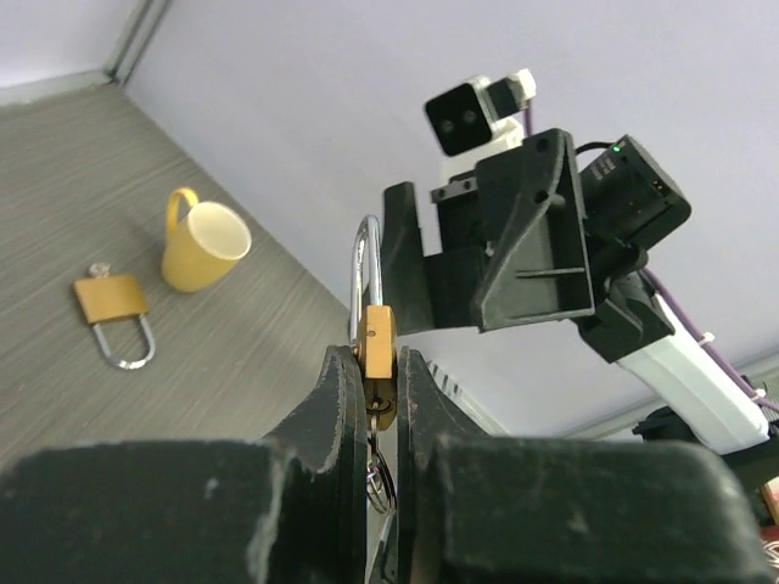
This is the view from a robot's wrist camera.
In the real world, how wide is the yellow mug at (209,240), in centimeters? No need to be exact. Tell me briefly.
To grasp the yellow mug at (209,240), the gripper must open about 10 centimeters.
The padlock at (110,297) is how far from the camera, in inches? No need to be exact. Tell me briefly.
The estimated depth of the padlock at (110,297) from the camera is 21 inches.
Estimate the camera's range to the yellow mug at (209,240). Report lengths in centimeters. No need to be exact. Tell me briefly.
In this image, the depth of the yellow mug at (209,240) is roughly 60 centimeters.
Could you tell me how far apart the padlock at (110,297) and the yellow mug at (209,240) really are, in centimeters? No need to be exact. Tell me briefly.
The distance separating the padlock at (110,297) and the yellow mug at (209,240) is roughly 13 centimeters.
